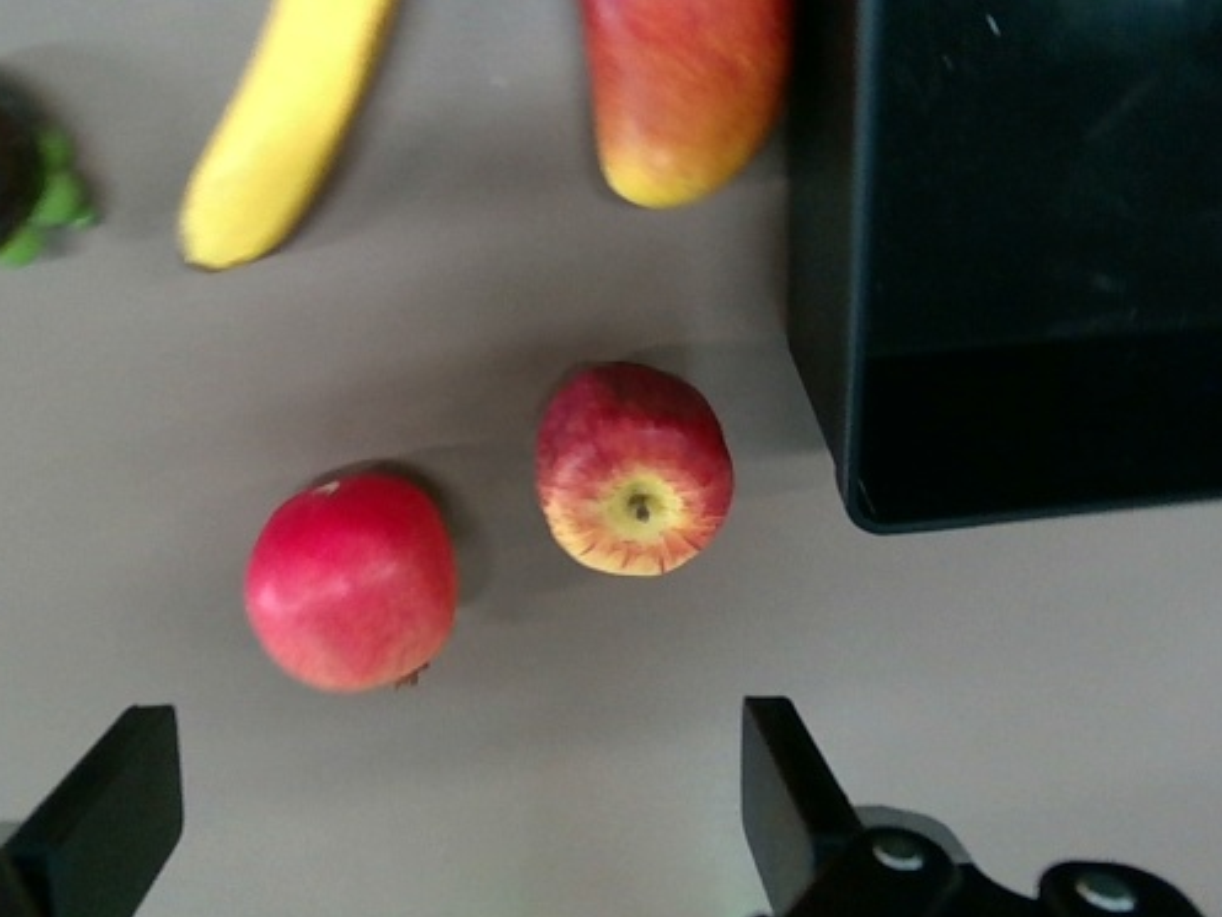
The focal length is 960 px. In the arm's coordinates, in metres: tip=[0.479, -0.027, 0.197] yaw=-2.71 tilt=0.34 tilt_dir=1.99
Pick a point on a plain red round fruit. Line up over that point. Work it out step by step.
Plain red round fruit: pixel (355, 581)
Going straight down, the gripper lands at: (497, 298)
Offset right in the image ≈ -0.050 m
Offset up in the image ≈ -0.080 m
Image right, in the arm's axes = (cos(yaw), sin(yaw)) = (cos(-2.71), sin(-2.71)) = (-0.908, -0.418)
Image up, in the arm's axes = (-sin(yaw), cos(yaw)) = (0.418, -0.908)
Move = offset right * image right + offset up * image up = -0.050 * (-0.908, -0.418) + (-0.080) * (0.418, -0.908) = (0.012, 0.094) m
New position = tip + move = (0.479, -0.027) + (0.012, 0.094) = (0.491, 0.067) m
Length of the move = sqrt(0.012^2 + 0.094^2) = 0.095 m
Already lined up (within 0.02 m)? 0.095 >= 0.02, so no
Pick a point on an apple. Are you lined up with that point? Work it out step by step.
Apple: pixel (633, 465)
Going straight down, the gripper lands at: (497, 298)
Offset right in the image ≈ 0.044 m
Offset up in the image ≈ -0.036 m
Image right, in the arm's axes = (cos(yaw), sin(yaw)) = (cos(-2.71), sin(-2.71)) = (-0.908, -0.418)
Image up, in the arm's axes = (-sin(yaw), cos(yaw)) = (0.418, -0.908)
Move = offset right * image right + offset up * image up = 0.044 * (-0.908, -0.418) + (-0.036) * (0.418, -0.908) = (-0.055, 0.014) m
New position = tip + move = (0.479, -0.027) + (-0.055, 0.014) = (0.424, -0.013) m
Length of the move = sqrt((-0.055)^2 + 0.014^2) = 0.057 m
Lined up (within 0.02 m)? 0.057 >= 0.02, so no
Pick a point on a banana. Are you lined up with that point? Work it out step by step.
Banana: pixel (308, 8)
Going straight down, the gripper lands at: (497, 298)
Offset right in the image ≈ -0.051 m
Offset up in the image ≈ 0.105 m
Image right, in the arm's axes = (cos(yaw), sin(yaw)) = (cos(-2.71), sin(-2.71)) = (-0.908, -0.418)
Image up, in the arm's axes = (-sin(yaw), cos(yaw)) = (0.418, -0.908)
Move = offset right * image right + offset up * image up = -0.051 * (-0.908, -0.418) + 0.105 * (0.418, -0.908) = (0.090, -0.074) m
New position = tip + move = (0.479, -0.027) + (0.090, -0.074) = (0.569, -0.101) m
Length of the move = sqrt(0.090^2 + (-0.074)^2) = 0.117 m
Lined up (within 0.02 m)? 0.117 >= 0.02, so no
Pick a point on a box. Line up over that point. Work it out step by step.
Box: pixel (962, 131)
Going straight down, the gripper lands at: (497, 298)
Offset right in the image ≈ 0.162 m
Offset up in the image ≈ 0.058 m
Image right, in the arm's axes = (cos(yaw), sin(yaw)) = (cos(-2.71), sin(-2.71)) = (-0.908, -0.418)
Image up, in the arm's axes = (-sin(yaw), cos(yaw)) = (0.418, -0.908)
Move = offset right * image right + offset up * image up = 0.162 * (-0.908, -0.418) + 0.058 * (0.418, -0.908) = (-0.123, -0.120) m
New position = tip + move = (0.479, -0.027) + (-0.123, -0.120) = (0.356, -0.147) m
Length of the move = sqrt((-0.123)^2 + (-0.120)^2) = 0.172 m
Already lined up (within 0.02 m)? 0.172 >= 0.02, so no
